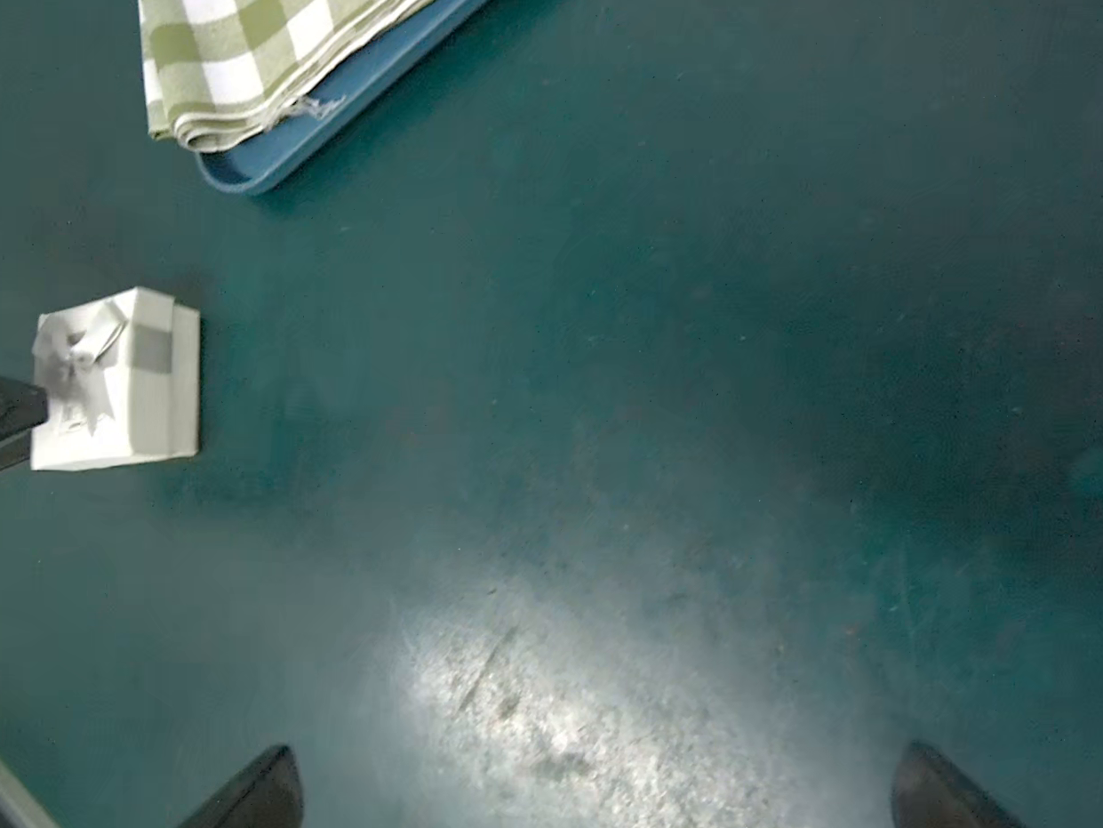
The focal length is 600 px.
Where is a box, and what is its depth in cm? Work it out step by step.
Location: (111, 349)
Endpoints: (114, 465), (117, 295)
Size in pixels = √((117 - 114)² + (465 - 295)²) = 170 px
Real size ≈ 7.4 cm
Depth = focal length × real size / size in pixels = 600 × 7.4 / 170 = 26.1 cm
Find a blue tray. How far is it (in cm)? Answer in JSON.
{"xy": [247, 168], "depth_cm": 30.7}
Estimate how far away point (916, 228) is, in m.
0.201
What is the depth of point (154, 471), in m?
0.317
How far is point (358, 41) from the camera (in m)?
0.284
